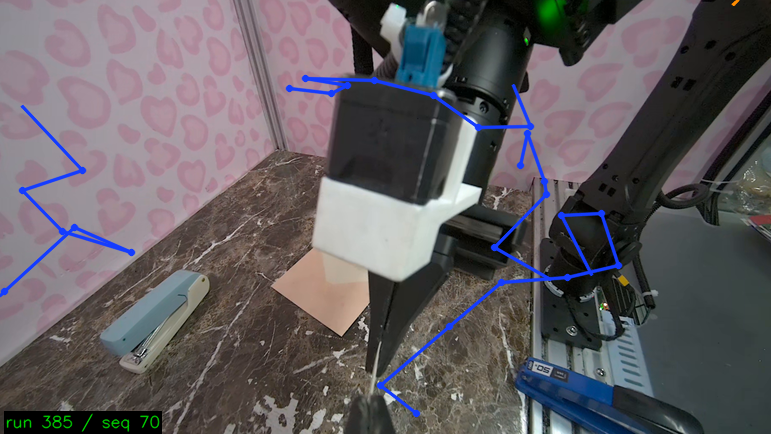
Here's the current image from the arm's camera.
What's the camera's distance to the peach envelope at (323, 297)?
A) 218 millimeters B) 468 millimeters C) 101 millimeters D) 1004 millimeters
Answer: B)
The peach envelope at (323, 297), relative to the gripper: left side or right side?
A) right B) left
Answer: B)
